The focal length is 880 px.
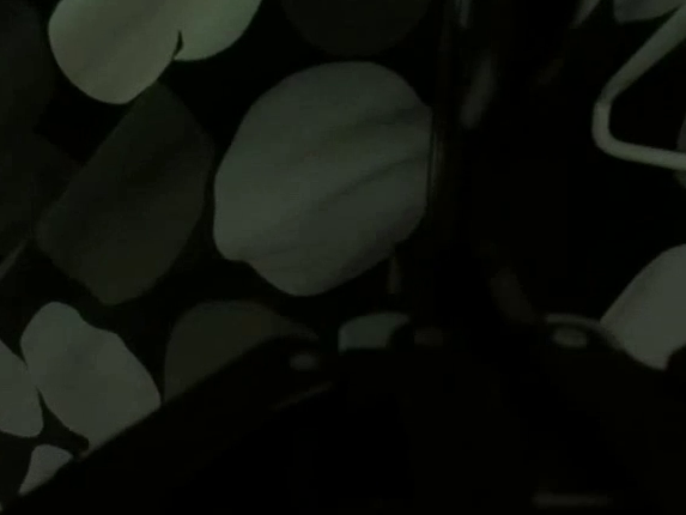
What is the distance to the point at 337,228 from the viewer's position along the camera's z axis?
0.983 feet

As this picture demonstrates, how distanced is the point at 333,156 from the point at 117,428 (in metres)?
0.149

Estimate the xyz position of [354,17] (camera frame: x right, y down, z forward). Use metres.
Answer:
(0.004, -0.079, 0.287)

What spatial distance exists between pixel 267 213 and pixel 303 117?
0.115 ft

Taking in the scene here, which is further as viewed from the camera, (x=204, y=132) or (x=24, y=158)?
(x=24, y=158)

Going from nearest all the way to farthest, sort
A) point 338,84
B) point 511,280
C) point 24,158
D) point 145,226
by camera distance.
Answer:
point 511,280, point 338,84, point 145,226, point 24,158

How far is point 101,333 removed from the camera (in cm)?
33.4

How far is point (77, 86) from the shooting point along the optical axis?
33.4cm

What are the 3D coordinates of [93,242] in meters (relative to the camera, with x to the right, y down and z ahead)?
(-0.094, -0.006, 0.327)

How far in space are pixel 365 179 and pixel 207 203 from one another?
0.057 meters

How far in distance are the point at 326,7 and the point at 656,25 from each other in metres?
0.105

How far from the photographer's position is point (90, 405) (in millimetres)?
360

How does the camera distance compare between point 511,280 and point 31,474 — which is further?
point 31,474

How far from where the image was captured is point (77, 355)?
13.68 inches

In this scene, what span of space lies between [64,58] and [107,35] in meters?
0.021

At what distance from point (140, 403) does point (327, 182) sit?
118 mm

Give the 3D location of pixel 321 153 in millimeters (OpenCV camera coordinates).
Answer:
(-8, -35, 297)

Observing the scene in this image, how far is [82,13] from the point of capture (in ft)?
1.058

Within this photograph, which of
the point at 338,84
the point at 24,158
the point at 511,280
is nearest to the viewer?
the point at 511,280

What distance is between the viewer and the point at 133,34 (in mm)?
322

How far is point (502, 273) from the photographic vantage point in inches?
6.17

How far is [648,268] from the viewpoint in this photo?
296 mm

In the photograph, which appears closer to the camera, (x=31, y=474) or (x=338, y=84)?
(x=338, y=84)
